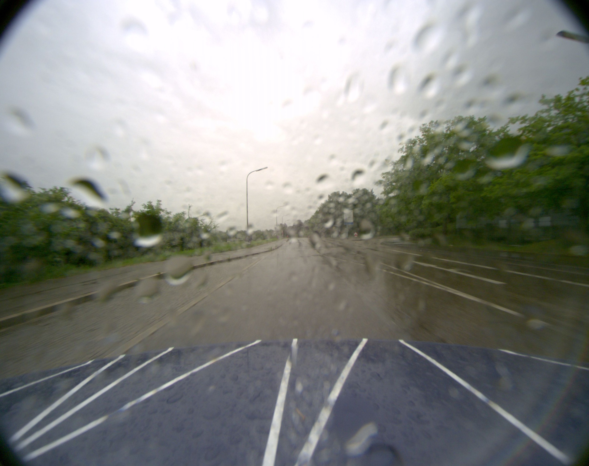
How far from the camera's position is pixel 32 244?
715 centimetres

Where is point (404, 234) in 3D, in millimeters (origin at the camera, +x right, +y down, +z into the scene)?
(26010, -319, 49456)

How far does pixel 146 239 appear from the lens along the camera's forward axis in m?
16.0

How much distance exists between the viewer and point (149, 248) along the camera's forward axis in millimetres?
16272

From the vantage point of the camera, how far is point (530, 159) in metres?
11.0

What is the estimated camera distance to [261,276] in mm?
8253

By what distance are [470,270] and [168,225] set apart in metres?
27.2

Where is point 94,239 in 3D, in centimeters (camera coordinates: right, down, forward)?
(-1177, 22, 1207)

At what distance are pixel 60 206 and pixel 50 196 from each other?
192 cm

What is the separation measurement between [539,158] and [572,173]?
1.85 meters

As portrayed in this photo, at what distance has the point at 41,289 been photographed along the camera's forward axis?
6.33m

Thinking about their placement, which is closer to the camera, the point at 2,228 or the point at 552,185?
the point at 2,228

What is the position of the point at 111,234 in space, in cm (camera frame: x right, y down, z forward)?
(-1149, -6, 1287)

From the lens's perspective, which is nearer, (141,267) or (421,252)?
(141,267)

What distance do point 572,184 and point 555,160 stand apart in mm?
2229

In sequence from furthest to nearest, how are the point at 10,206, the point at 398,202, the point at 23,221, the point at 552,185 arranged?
1. the point at 398,202
2. the point at 552,185
3. the point at 10,206
4. the point at 23,221

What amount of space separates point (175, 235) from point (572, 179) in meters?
24.8

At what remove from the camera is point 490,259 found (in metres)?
10.0

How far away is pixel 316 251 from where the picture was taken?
663 inches

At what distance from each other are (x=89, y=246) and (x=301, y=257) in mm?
12524

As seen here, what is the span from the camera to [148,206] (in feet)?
78.7

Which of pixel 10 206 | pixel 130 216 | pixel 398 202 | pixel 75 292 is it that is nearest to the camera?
pixel 75 292
